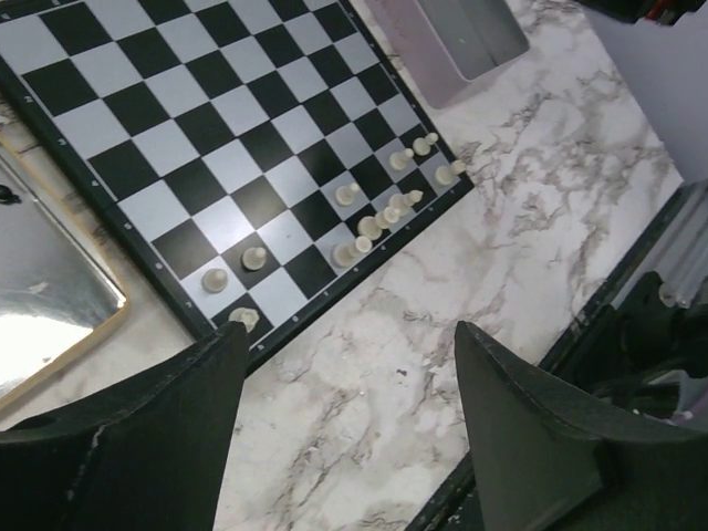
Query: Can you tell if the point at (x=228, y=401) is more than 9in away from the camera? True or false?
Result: False
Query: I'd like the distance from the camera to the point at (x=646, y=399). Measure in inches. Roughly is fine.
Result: 20
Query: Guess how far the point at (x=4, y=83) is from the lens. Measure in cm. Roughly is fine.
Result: 30
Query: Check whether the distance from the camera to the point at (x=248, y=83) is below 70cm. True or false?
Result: True
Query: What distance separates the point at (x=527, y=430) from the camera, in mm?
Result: 80
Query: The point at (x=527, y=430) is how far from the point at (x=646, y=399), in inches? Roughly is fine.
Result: 21
